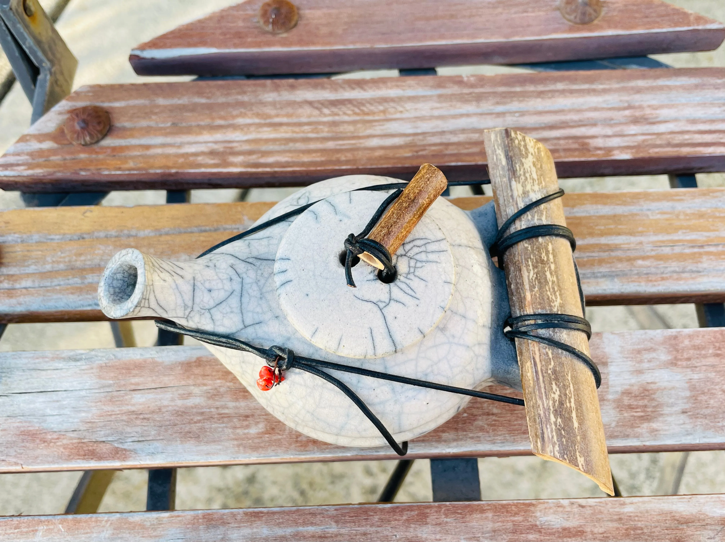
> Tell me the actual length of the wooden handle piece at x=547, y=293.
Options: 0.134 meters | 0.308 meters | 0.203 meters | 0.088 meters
0.134 meters
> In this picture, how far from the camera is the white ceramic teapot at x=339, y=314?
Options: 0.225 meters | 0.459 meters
0.225 meters
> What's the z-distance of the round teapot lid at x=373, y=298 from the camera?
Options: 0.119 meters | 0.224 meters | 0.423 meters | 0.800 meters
0.224 meters
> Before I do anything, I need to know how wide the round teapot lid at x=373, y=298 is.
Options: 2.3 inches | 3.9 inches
2.3 inches
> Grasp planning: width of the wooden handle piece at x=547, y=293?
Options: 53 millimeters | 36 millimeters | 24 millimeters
24 millimeters
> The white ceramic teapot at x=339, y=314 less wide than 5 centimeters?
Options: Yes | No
No
